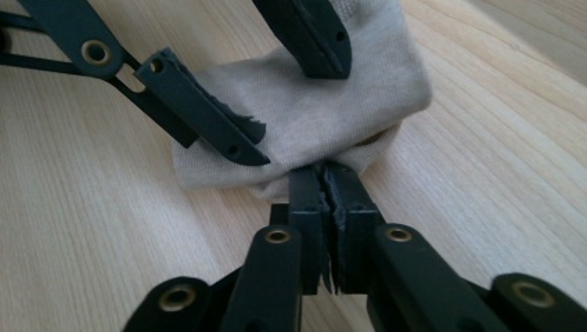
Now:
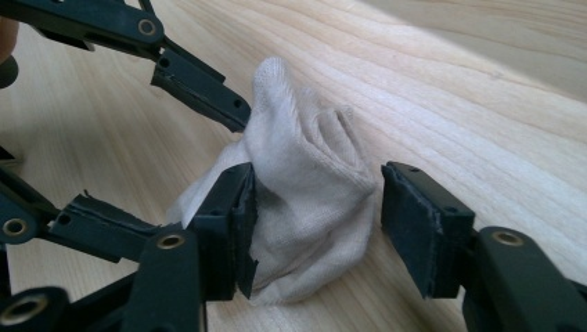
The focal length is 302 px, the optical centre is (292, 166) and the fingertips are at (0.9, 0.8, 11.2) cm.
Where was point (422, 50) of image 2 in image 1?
[453, 11]
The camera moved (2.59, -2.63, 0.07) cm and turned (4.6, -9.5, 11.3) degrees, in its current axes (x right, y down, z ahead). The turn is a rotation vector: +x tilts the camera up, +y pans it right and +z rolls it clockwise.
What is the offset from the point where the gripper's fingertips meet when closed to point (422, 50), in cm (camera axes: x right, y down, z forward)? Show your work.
In image 1: (453, 11)
Lens distortion: small
Corrected for the turn = (453, 11) rotated by (-4.6, 9.5, -11.3) degrees = (480, -8)
Shift in x = 480 - 422 = 58 px
Pixels from centre = 480 - 292 = 188 px
Depth = (focal length * move right - pixels from centre * move ahead) / shift = (302 * 2.59 - 188 * 0.07) / 58 = (782.18 - 13.16) / 58 = 769.02 / 58 = 13.3 cm
Right of the camera = (x - centre x) * depth / focal length = (422 - 292) * 13.3 / 302 = 5.7 cm
Down from the camera = (y - centre y) * depth / focal length = (50 - 166) * 13.3 / 302 = -5.1 cm
From the fingertips = (right, down, depth) - fingertips = (5.7, -5.1, 13.3) - (0.9, 0.8, 11.2) = (4.8, -5.9, 2.1) cm
Would closing now pinch that exact spot? no
